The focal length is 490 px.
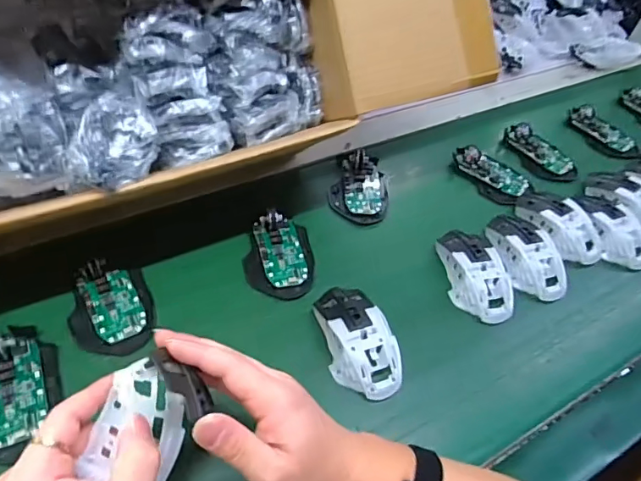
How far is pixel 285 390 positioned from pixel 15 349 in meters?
0.260

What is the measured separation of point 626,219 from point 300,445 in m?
0.488

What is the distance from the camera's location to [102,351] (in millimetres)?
449

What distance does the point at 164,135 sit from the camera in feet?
1.504

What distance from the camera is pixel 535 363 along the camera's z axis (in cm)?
49.2

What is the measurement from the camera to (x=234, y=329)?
47.1cm

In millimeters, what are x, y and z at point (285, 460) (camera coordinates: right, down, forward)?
(-22, 141, 317)

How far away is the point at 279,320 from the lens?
1.604 feet

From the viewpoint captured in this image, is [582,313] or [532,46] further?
[532,46]

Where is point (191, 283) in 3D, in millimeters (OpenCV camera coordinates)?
(-129, 43, 497)

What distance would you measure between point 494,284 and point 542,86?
51.3 cm

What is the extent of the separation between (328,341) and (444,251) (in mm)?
174

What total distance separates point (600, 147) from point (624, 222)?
192 mm

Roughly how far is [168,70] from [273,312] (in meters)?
0.247

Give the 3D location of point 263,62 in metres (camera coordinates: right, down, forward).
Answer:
(-0.056, -0.176, 0.489)

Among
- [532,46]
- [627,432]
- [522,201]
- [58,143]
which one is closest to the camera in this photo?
[58,143]

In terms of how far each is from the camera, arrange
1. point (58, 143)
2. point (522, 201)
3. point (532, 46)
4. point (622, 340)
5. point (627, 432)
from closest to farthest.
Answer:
point (58, 143)
point (627, 432)
point (622, 340)
point (522, 201)
point (532, 46)

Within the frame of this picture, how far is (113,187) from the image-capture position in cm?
39.9

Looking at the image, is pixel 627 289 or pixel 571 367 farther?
pixel 627 289

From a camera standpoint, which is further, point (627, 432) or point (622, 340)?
point (622, 340)

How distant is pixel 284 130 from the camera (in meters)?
0.511

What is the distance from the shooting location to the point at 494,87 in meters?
0.804

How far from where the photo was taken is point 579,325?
0.522 meters
